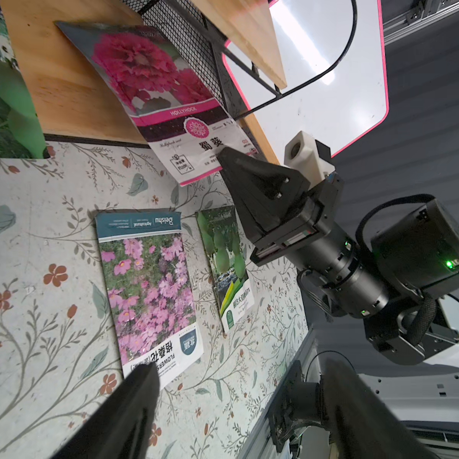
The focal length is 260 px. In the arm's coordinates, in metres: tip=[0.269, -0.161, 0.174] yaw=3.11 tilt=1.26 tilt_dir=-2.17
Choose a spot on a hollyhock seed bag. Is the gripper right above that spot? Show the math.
Hollyhock seed bag: at (149, 79)
Where the gripper would land: (23, 371)
Gap right in the image ≈ 0.008 m
Gap up in the image ≈ 0.244 m
Image right, in the arm's axes = (cos(yaw), sin(yaw)) = (cos(3.11), sin(3.11)) = (-1.000, 0.032)
Image up, in the arm's axes = (-sin(yaw), cos(yaw)) = (-0.032, -1.000)
Move = gap right × image right + gap up × image up = 0.008 × (-1.000, 0.032) + 0.244 × (-0.032, -1.000) = (-0.016, -0.244) m
Target = tip + move = (0.269, -0.161) + (-0.016, -0.244) = (0.253, -0.405) m
Length of the move = √((-0.016)² + (-0.244)²) = 0.245 m
Lined up (within 0.02 m)? 0.245 ≥ 0.02, so no
